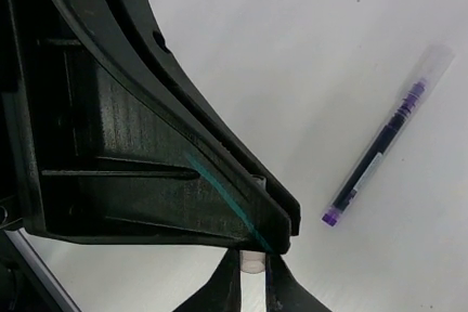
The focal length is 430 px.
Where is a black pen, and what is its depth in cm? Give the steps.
Location: (437, 59)
Endpoints: (327, 223), (445, 47)
Size in pixels = sqrt((445 - 327)^2 + (223 - 47)^2) = 212 px
True size: about 14.4 cm
Distance from the camera = focal length * true size / size in pixels = 430 * 14.4 / 212 = 29.2 cm
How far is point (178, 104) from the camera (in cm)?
12.9
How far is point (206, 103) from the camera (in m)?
0.146
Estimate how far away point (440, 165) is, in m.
0.268
